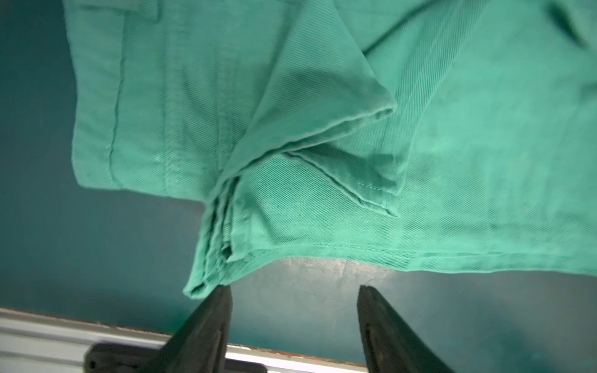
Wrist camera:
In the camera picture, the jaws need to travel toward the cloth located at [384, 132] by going up.
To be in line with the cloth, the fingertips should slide 0.072 meters to the right.
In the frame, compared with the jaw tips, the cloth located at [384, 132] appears higher.
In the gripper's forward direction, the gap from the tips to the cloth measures 0.108 meters.
